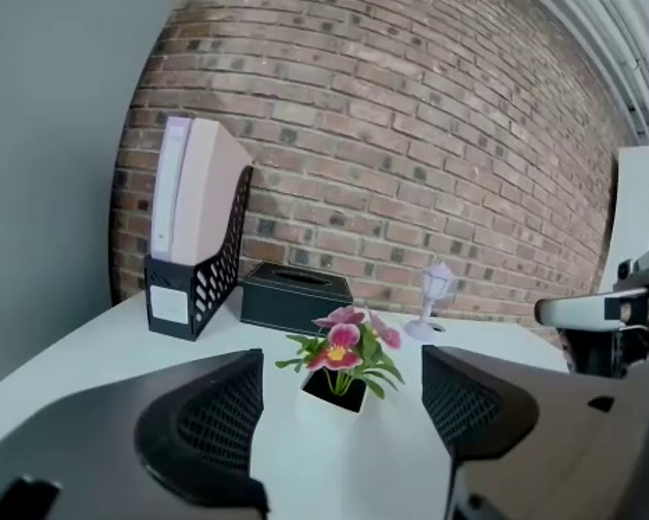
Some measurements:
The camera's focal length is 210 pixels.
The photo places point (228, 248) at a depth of 42.9 cm.
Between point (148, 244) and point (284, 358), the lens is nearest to point (284, 358).
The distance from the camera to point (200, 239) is 28.8 cm.
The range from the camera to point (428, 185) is 52.0 cm.
